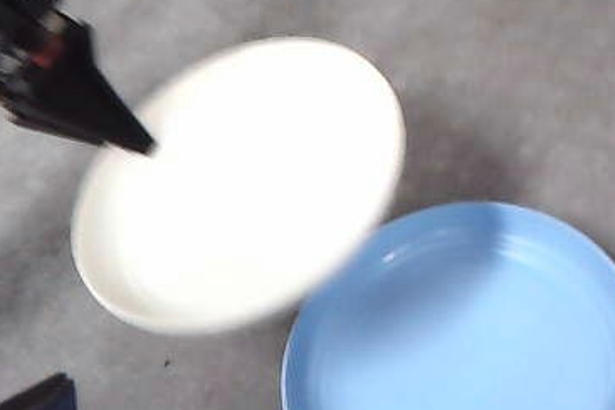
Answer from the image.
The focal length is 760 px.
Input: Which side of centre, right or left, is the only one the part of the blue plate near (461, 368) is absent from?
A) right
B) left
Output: B) left
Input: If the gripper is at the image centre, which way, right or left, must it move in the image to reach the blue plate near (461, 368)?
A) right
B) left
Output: A) right
